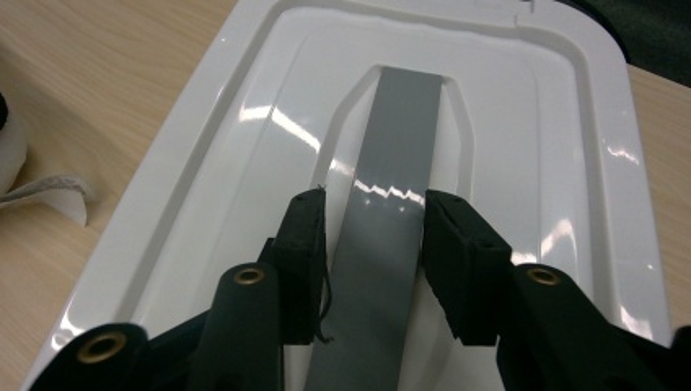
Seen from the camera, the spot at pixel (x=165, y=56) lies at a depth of 32.2cm.
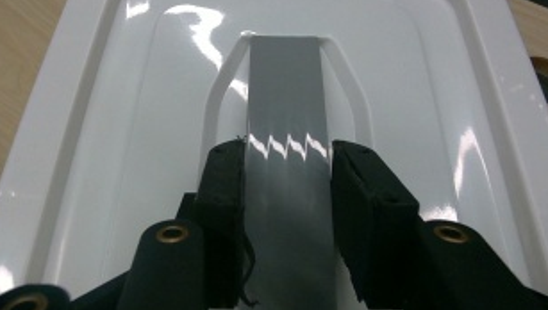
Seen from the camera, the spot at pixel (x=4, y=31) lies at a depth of 36.3cm.
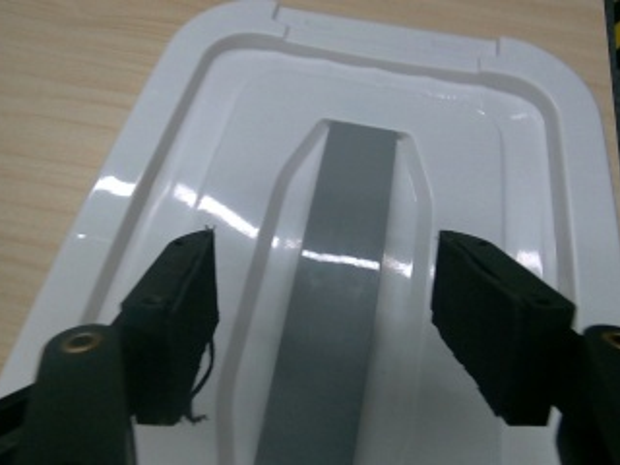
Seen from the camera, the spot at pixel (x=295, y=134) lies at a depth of 15.5cm.
